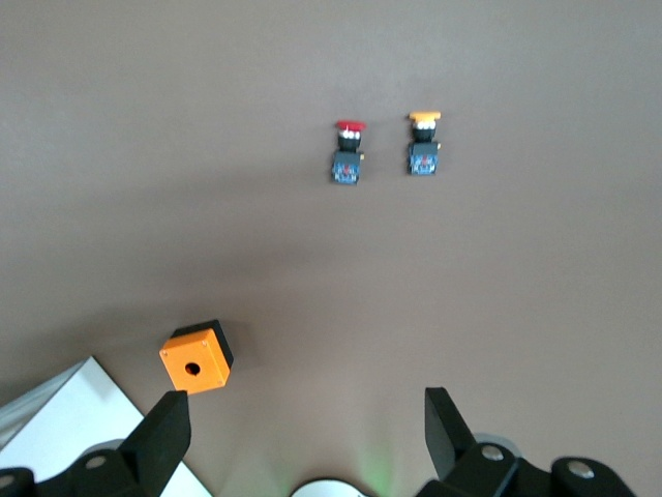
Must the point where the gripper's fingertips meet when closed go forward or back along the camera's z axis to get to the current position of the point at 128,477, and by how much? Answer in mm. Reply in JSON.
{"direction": "back", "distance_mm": 65}

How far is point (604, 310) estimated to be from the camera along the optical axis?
61.5 centimetres

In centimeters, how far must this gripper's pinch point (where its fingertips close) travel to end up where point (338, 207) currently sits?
41.3

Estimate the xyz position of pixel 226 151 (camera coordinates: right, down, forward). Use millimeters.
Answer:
(-143, -131, 533)

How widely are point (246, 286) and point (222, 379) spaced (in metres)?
0.14

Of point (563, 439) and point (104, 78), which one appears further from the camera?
point (563, 439)

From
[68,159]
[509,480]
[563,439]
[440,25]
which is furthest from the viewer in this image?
[563,439]

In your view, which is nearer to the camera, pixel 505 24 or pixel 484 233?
pixel 505 24

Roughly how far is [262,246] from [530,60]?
0.43 m

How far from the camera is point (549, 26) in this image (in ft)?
1.61

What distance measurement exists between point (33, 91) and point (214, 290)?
344 millimetres

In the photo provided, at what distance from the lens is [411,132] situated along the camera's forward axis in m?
0.53

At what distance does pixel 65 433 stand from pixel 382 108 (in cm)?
58.5

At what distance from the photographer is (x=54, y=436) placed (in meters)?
0.49

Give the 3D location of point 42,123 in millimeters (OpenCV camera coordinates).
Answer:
(-379, -165, 517)

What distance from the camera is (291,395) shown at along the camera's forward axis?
652 millimetres

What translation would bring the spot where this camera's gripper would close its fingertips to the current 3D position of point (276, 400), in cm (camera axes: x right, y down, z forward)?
(-8.2, 18.6, 49.1)

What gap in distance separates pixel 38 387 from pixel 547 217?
2.655ft

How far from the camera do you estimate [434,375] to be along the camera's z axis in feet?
2.12

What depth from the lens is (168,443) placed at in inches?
5.14

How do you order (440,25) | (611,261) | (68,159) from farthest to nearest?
1. (611,261)
2. (68,159)
3. (440,25)

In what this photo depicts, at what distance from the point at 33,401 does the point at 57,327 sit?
0.11 m

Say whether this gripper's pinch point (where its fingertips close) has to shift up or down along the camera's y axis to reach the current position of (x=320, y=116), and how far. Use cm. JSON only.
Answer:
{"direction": "up", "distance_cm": 23.4}

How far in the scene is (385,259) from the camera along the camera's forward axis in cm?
58.3

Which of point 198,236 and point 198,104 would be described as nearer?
point 198,104

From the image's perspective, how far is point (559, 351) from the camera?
63.7 centimetres

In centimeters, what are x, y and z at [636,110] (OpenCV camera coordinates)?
(40.1, -18.5, 52.5)
